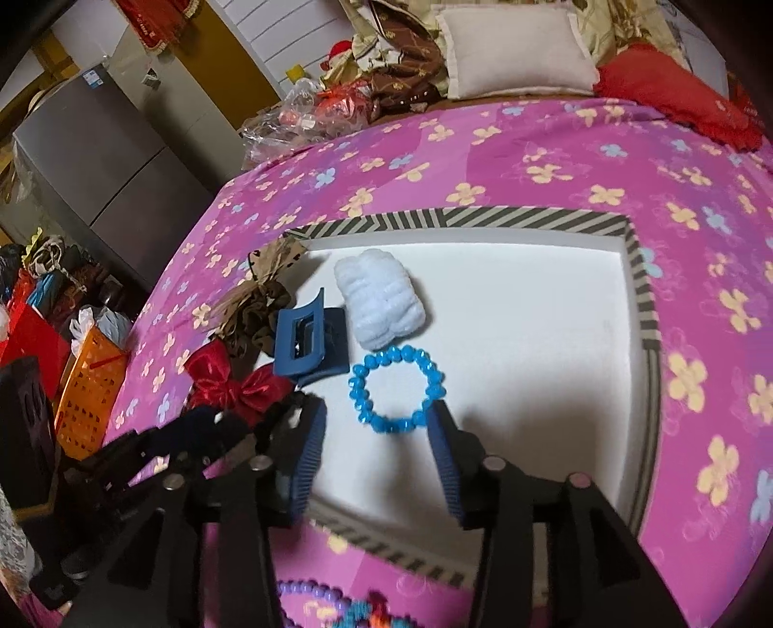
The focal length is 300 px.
Q1. Looking from the camera, where would a wedge on the red bow stop it from drifting sideways into the fluffy white scrunchie, right or left?
[a] left
[b] right
A1. b

Q2. Would a gripper moving from the red bow to the fluffy white scrunchie need to go rightward in the frame?
[a] yes
[b] no
A2. a

